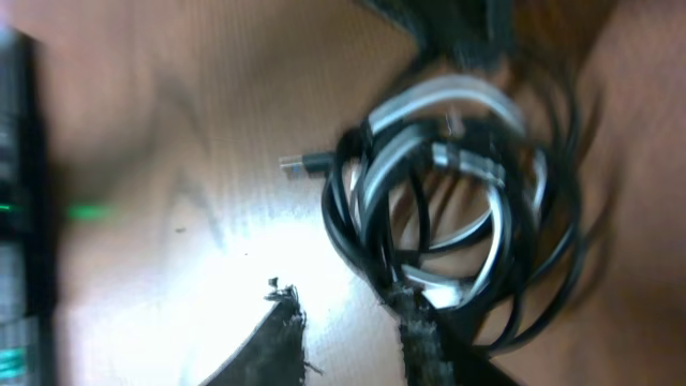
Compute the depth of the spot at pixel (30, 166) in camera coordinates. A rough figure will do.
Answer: Its depth is about 0.34 metres.
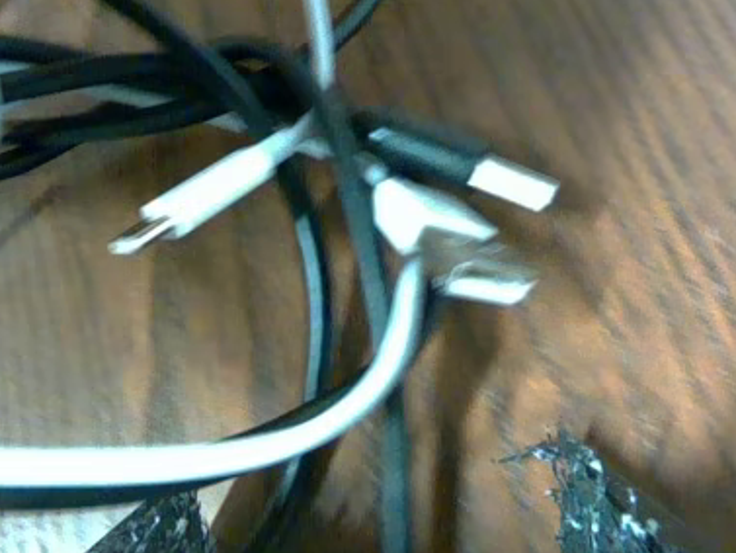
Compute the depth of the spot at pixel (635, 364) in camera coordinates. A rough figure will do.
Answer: Its depth is about 0.10 metres.
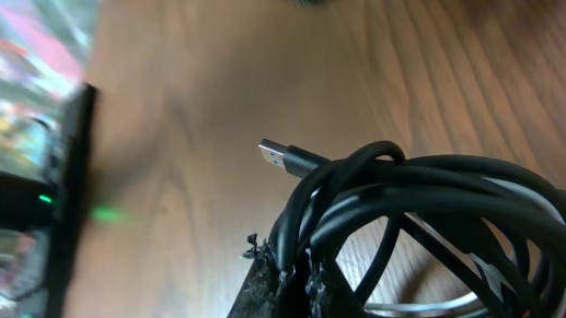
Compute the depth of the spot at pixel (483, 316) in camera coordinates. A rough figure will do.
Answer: Its depth is about 0.15 metres.
